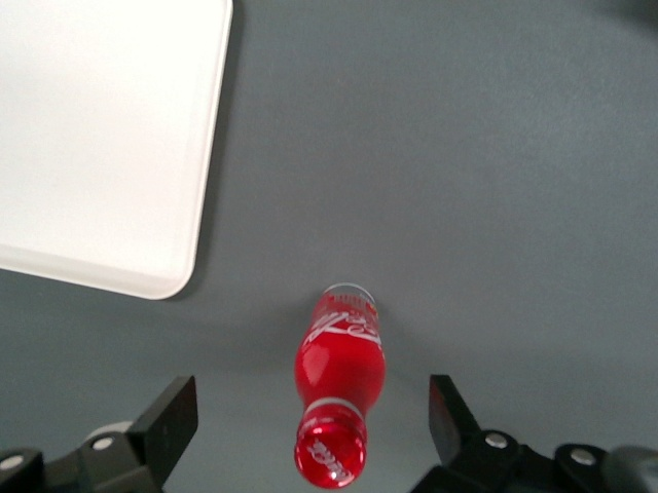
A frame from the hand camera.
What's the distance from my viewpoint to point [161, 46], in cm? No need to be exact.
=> 31 centimetres.
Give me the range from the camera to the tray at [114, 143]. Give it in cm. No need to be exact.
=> 32 centimetres.
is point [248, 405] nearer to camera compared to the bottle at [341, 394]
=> No.
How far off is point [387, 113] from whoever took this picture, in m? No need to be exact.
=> 0.31 metres.
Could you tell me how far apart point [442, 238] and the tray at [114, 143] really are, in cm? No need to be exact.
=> 28 centimetres.
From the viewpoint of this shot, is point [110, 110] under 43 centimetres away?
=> Yes.
